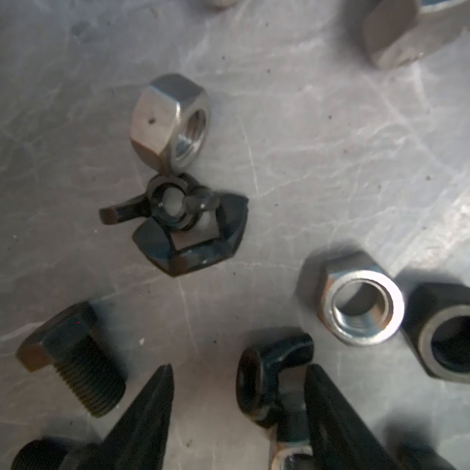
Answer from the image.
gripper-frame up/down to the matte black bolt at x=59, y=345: 1.2 cm up
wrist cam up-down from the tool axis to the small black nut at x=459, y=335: 2.5 cm up
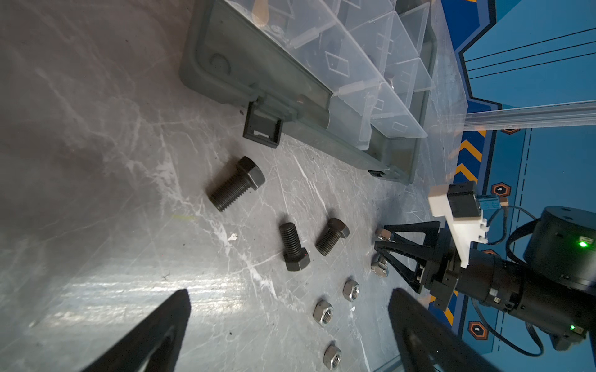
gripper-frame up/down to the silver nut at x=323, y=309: 15.4 cm down
